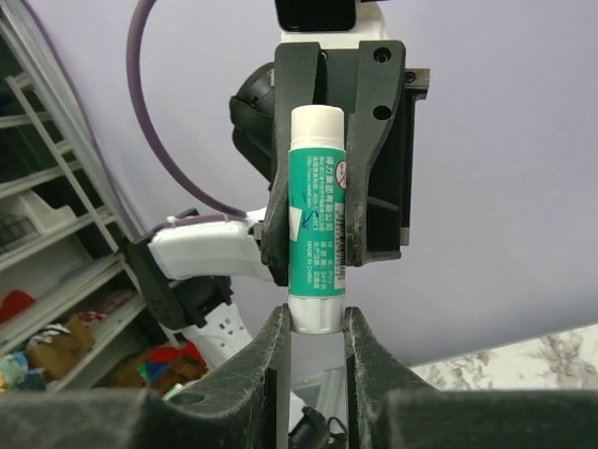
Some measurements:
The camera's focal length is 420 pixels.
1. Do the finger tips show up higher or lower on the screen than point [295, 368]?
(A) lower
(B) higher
(B)
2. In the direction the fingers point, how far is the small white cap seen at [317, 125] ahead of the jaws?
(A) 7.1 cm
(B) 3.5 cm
(B)
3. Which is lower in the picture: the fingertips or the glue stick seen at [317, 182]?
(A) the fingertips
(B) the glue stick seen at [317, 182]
(A)
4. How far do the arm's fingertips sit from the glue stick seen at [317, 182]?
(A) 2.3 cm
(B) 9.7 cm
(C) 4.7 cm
(C)
